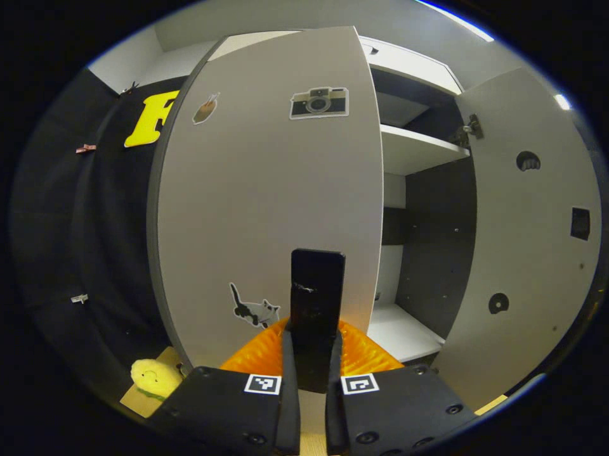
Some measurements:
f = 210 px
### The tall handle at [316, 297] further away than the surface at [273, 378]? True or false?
True

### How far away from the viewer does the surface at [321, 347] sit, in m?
0.100m

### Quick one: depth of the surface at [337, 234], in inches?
6.5in

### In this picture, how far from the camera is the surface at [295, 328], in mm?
105mm

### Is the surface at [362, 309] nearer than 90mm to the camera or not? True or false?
False

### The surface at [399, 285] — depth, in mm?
534mm

